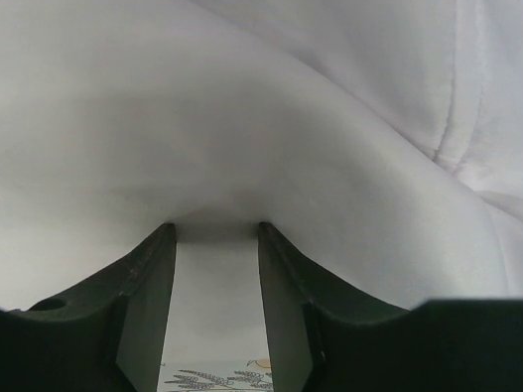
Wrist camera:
How far does the hand have to reach forward to get level with the white fabric at 103,89? [cm]
2.2
Please say if the white fabric at 103,89 is on the left or right of the tool.
left
